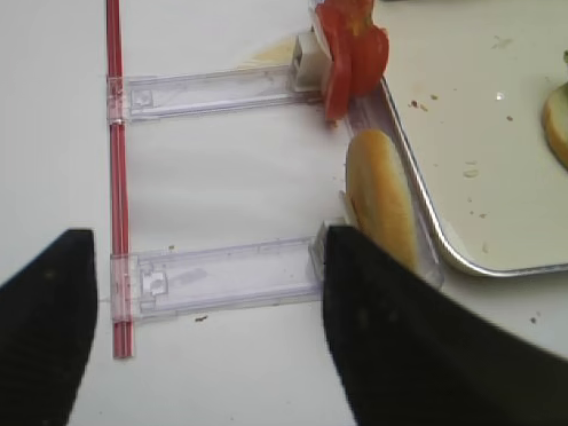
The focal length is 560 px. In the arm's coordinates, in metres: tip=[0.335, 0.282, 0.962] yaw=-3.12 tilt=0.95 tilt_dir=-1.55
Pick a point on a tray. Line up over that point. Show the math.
Tray: pixel (470, 86)
Going straight down, the gripper lands at: (206, 406)
Offset right in the picture ≈ 0.188 m
Offset up in the picture ≈ 0.204 m
Picture right, in the arm's axes = (cos(yaw), sin(yaw)) = (cos(-3.12), sin(-3.12)) = (-1.000, -0.022)
Picture up, in the arm's axes = (-sin(yaw), cos(yaw)) = (0.022, -1.000)
Move = offset right × picture right + offset up × picture up = 0.188 × (-1.000, -0.022) + 0.204 × (0.022, -1.000) = (-0.184, -0.208) m
Target = tip + move = (0.335, 0.282) + (-0.184, -0.208) = (0.151, 0.074) m
Distance to move = √((-0.184)² + (-0.208)²) = 0.278 m
Lined up already (within 0.02 m)? 0.278 ≥ 0.02, so no
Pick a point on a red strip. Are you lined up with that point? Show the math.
Red strip: pixel (123, 344)
Going straight down, the gripper lands at: (206, 406)
Offset right in the picture ≈ -0.046 m
Offset up in the picture ≈ 0.031 m
Picture right, in the arm's axes = (cos(yaw), sin(yaw)) = (cos(-3.12), sin(-3.12)) = (-1.000, -0.022)
Picture up, in the arm's axes = (-sin(yaw), cos(yaw)) = (0.022, -1.000)
Move = offset right × picture right + offset up × picture up = -0.046 × (-1.000, -0.022) + 0.031 × (0.022, -1.000) = (0.047, -0.030) m
Target = tip + move = (0.335, 0.282) + (0.047, -0.030) = (0.382, 0.252) m
Distance to move = √(0.047² + (-0.030)²) = 0.056 m
Lined up (within 0.02 m)? 0.056 ≥ 0.02, so no
